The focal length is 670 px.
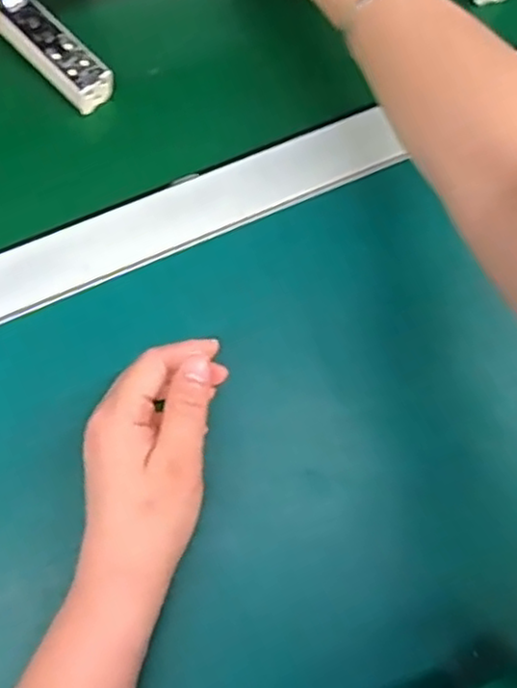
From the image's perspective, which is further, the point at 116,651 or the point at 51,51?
the point at 51,51

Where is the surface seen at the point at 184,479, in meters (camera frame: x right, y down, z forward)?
(-0.037, 0.062, 0.324)

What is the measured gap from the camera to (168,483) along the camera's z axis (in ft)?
1.051

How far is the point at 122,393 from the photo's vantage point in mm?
331

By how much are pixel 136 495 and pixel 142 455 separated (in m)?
0.018

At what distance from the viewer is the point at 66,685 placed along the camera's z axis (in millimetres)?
305

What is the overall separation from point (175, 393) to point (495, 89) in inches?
8.75

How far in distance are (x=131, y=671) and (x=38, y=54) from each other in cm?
36.1

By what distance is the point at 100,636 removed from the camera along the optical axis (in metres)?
0.308

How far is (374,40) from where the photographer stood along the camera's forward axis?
393mm

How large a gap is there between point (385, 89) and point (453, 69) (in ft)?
0.153

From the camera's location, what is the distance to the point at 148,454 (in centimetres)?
32.2

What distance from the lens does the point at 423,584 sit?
399 millimetres

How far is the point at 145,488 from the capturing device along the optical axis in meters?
0.319

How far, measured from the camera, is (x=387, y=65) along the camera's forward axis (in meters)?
0.390

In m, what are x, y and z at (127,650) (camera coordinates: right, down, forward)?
(-0.061, 0.134, 0.315)

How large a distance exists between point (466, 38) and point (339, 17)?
85 mm

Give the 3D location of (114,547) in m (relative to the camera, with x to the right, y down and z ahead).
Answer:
(-0.068, 0.092, 0.317)
